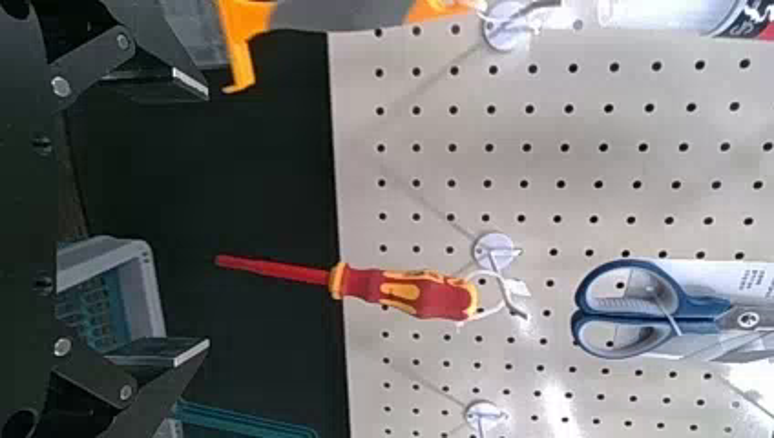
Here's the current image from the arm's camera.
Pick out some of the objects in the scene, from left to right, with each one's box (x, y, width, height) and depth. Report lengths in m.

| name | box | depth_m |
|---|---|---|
| teal plastic basket | [55, 270, 75, 84] | 0.271 |
| orange and gray tool | [215, 256, 263, 65] | 0.263 |
| white pegboard | [330, 4, 444, 434] | 0.306 |
| metal pegboard hook | [464, 402, 45, 36] | 0.385 |
| metal pegboard hook | [465, 232, 66, 89] | 0.334 |
| metal pegboard hook | [476, 0, 84, 53] | 0.287 |
| blue scissors | [571, 259, 203, 101] | 0.241 |

